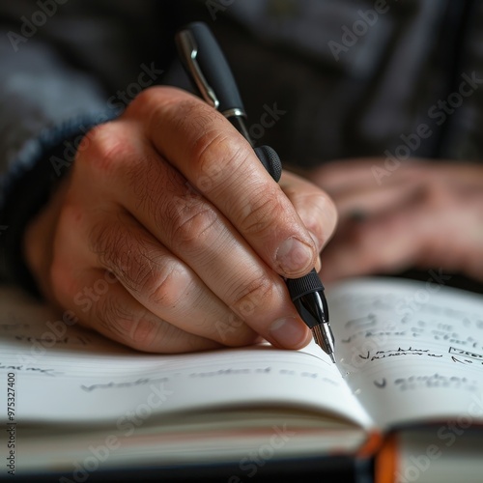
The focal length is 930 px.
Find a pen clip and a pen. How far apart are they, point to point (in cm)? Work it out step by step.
Pen clip: pixel (194, 66), depth: about 33.9 cm
Pen: pixel (231, 106), depth: about 32.9 cm
Difference in the image plane: about 2.1 cm
Depth difference = 33.9 - 32.9 = 1.0 cm
Distance = sqrt(difference in the image plane^2 + depth difference^2) = sqrt(2.1^2 + 1.0^2) = 2.3 cm
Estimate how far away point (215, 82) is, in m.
0.333
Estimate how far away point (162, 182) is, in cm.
30.1
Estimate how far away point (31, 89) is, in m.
0.435
